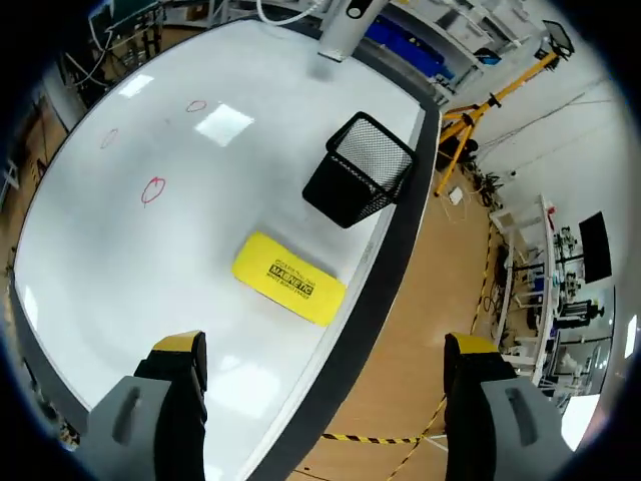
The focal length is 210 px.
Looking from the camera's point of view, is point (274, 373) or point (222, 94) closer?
point (274, 373)

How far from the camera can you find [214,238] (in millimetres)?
200

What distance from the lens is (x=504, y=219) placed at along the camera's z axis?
1.971m

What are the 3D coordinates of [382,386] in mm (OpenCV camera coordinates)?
(343, 860, 1046)

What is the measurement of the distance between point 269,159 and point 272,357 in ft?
0.749

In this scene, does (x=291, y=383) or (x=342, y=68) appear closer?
(x=291, y=383)

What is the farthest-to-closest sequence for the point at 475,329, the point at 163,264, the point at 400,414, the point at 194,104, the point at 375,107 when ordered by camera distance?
the point at 475,329
the point at 400,414
the point at 375,107
the point at 194,104
the point at 163,264

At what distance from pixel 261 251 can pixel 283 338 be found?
0.095m

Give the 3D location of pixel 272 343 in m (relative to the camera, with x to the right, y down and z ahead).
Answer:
(-0.055, 0.102, 0.199)

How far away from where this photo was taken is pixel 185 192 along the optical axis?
0.643ft

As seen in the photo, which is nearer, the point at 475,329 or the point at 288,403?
the point at 288,403

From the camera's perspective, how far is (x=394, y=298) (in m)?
0.268

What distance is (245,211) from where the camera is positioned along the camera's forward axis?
0.713 ft

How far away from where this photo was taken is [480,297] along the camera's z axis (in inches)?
59.71

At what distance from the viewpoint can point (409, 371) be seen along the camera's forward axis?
44.39 inches

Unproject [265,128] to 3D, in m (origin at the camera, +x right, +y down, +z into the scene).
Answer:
(-0.081, -0.158, 0.248)

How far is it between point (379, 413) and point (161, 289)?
1413 mm

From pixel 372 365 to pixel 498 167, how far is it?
2.489 m

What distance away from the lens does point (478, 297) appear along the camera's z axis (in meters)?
1.501

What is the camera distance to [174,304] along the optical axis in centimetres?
17.0

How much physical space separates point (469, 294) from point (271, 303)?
1816 mm

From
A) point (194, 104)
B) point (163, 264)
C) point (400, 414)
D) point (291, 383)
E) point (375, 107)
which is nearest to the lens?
point (163, 264)

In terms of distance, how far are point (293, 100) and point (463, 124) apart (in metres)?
1.569
